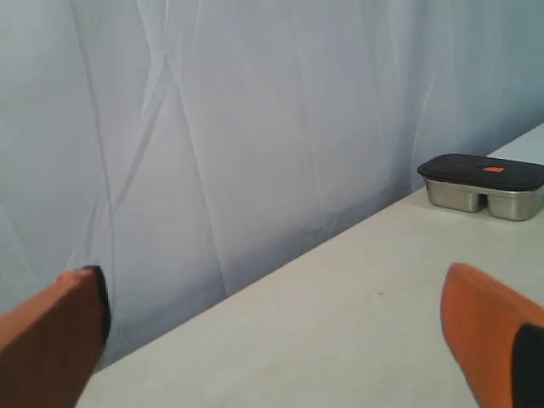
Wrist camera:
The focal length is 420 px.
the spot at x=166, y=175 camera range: 0.637 m
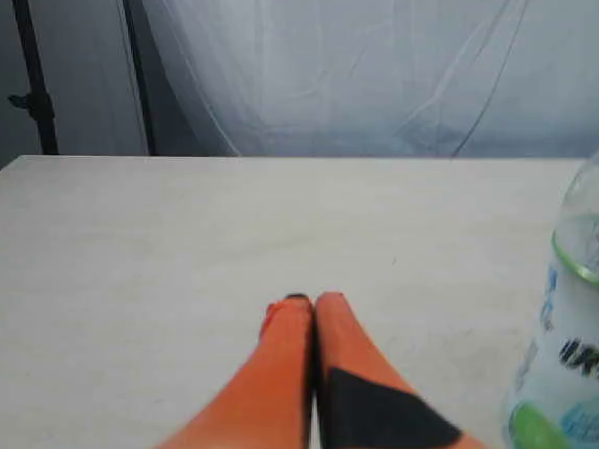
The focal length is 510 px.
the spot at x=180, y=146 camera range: 0.848 m
